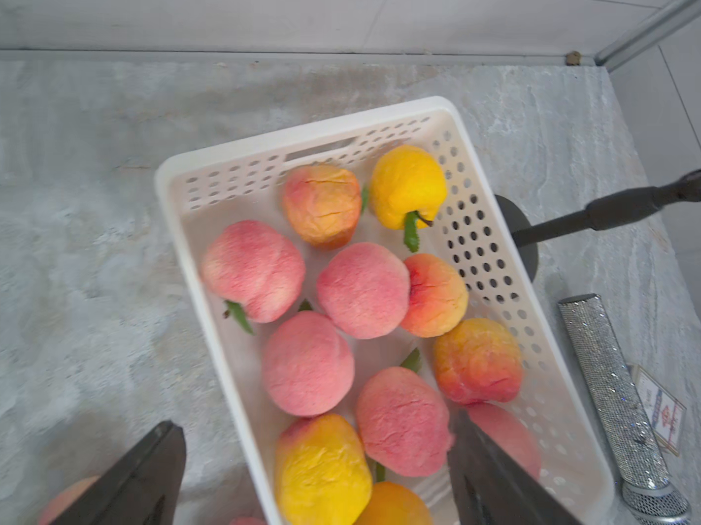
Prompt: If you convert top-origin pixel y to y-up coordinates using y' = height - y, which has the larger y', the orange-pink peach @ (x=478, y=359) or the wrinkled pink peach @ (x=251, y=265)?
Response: the wrinkled pink peach

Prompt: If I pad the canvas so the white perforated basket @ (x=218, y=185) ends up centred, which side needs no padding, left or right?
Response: right

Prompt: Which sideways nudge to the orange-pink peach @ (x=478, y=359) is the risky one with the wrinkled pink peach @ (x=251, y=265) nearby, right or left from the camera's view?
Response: left

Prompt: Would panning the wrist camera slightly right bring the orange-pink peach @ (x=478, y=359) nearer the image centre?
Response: yes

